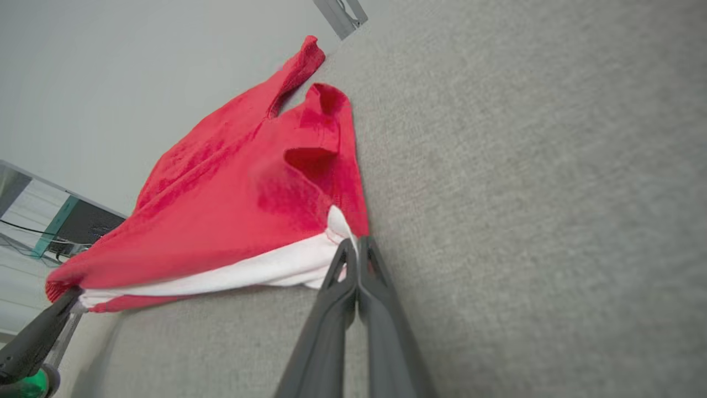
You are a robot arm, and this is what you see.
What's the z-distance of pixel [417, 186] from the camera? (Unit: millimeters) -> ~127mm.
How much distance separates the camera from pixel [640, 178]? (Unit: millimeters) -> ~76mm.
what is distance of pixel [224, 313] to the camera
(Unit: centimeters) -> ~17.4cm.
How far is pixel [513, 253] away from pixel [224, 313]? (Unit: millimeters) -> ~168mm.
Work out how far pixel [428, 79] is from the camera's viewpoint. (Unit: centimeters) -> ~16.3cm.
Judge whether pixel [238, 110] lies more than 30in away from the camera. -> No.
